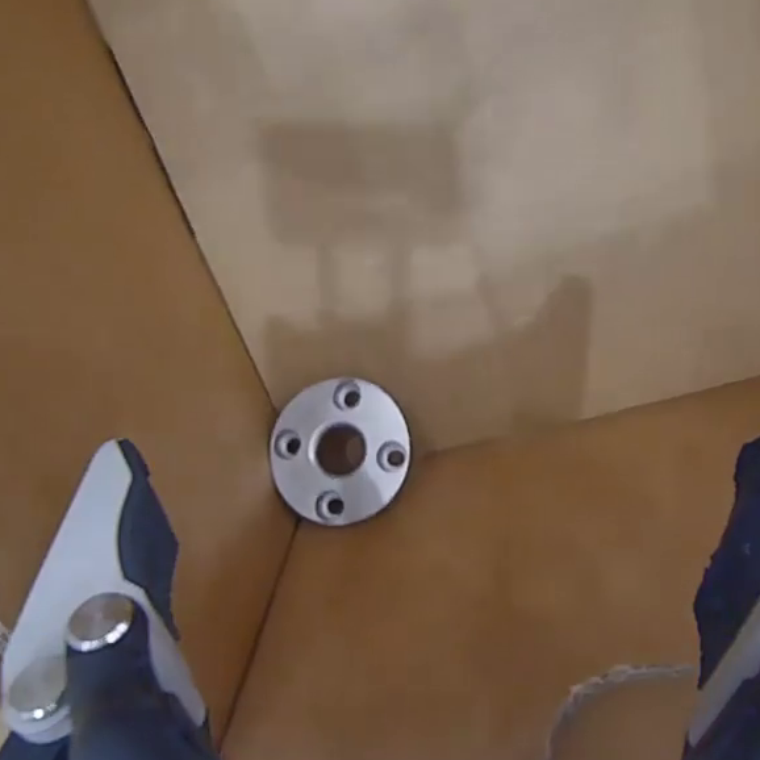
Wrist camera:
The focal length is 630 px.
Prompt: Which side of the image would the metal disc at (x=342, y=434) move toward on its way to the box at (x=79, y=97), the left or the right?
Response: left

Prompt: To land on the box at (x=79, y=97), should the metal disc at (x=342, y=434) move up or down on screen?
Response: up

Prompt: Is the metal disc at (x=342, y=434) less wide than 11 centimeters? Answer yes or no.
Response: yes

